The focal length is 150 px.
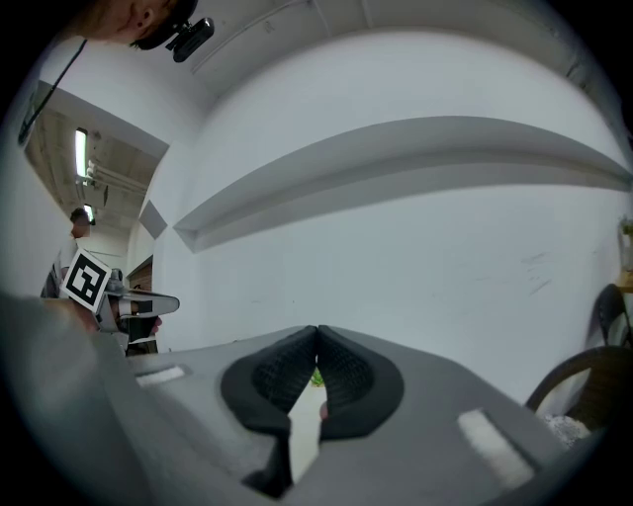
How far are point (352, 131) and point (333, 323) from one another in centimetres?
56.7

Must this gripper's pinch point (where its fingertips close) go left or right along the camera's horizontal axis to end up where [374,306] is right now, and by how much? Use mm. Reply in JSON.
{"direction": "right", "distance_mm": 172}

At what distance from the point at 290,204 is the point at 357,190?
26.4cm

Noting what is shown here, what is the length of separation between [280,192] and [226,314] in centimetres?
62.1

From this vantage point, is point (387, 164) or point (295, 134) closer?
point (295, 134)

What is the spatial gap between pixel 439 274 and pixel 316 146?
1.692ft

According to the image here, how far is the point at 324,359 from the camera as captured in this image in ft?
0.310

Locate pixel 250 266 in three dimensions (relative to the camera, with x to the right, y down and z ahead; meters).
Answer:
(-0.286, 0.065, 0.602)

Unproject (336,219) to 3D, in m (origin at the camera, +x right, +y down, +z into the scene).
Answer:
(0.063, -0.106, 0.494)

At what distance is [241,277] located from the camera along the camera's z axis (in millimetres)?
612

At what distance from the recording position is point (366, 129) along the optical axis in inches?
13.12

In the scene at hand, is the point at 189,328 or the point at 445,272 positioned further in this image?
the point at 189,328

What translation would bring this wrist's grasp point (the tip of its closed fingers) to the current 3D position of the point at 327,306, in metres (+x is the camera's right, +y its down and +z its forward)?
(0.038, 0.124, 0.349)

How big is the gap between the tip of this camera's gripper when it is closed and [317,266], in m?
0.384

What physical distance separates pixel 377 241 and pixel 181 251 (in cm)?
109.9

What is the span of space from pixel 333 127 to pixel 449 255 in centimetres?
49.6

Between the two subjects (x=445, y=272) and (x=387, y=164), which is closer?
(x=445, y=272)

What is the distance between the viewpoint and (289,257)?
53.7 cm

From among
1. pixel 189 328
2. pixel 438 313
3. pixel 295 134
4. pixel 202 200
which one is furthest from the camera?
pixel 189 328

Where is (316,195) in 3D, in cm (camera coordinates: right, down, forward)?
(-0.3, -21.0, 53.8)

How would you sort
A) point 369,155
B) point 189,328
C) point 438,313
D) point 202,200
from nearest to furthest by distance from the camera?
point 438,313 → point 369,155 → point 202,200 → point 189,328

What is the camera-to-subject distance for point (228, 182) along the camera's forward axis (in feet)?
1.634

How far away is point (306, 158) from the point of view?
0.433 m

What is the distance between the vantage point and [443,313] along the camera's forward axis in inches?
13.08

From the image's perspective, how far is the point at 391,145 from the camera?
38.9 centimetres

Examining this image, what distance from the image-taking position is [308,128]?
390mm

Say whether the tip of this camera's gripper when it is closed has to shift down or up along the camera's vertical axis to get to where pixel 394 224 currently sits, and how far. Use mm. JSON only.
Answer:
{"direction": "up", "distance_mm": 134}
